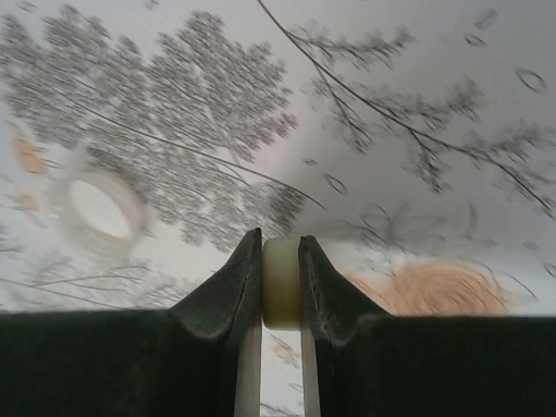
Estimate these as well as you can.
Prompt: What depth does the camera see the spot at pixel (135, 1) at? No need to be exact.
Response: 0.13 m

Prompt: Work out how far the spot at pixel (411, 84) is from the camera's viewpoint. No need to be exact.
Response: 0.12 m

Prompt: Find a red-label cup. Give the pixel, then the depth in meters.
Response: I can't tell, because I don't see any red-label cup.

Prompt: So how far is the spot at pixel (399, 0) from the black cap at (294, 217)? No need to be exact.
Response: There isn't a black cap in this view.

